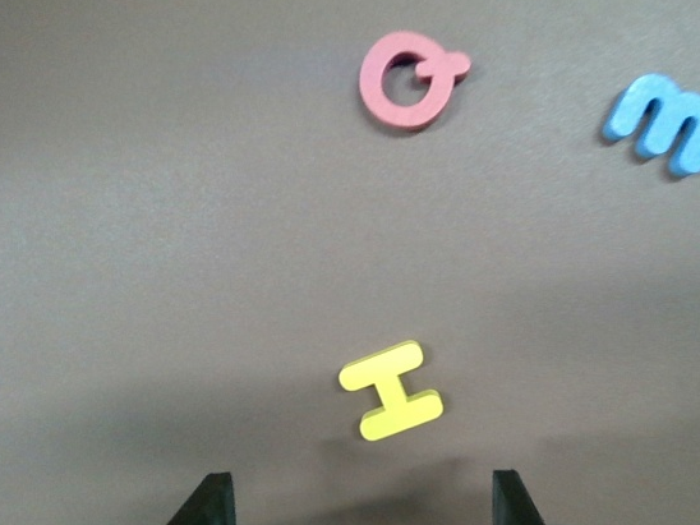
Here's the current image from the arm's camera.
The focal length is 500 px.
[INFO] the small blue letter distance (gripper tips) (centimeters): 16.8
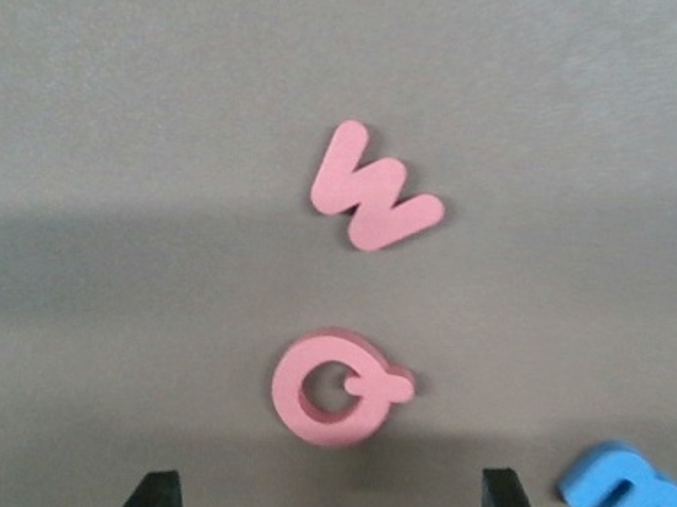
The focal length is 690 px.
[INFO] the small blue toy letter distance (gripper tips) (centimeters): 9.3
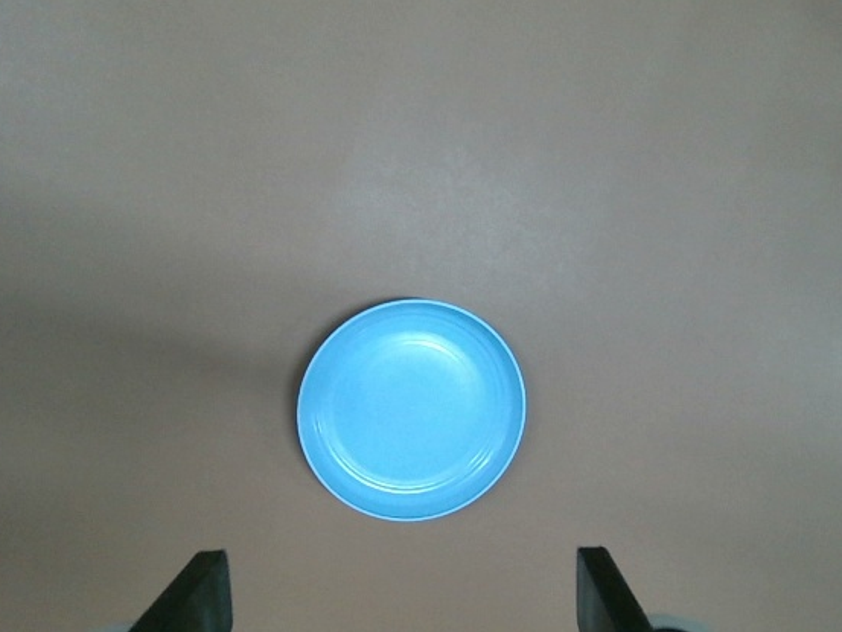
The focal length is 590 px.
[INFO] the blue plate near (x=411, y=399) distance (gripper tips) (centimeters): 35.7
